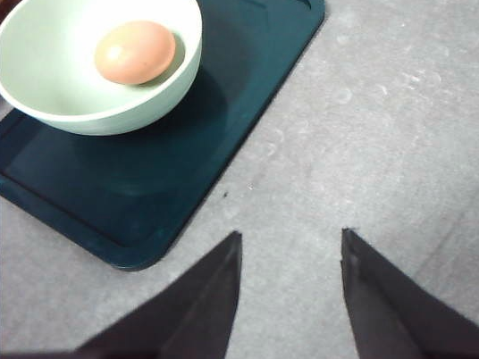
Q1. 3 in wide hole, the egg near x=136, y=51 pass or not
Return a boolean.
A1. True

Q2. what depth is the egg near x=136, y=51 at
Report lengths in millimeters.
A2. It's roughly 277 mm from the lens.

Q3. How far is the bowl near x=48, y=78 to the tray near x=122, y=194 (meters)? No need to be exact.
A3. Estimated: 0.10 m.

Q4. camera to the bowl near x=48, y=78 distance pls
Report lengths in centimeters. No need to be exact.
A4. It's about 28 cm away.

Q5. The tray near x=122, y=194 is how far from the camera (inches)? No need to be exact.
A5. I'd say 11 in.

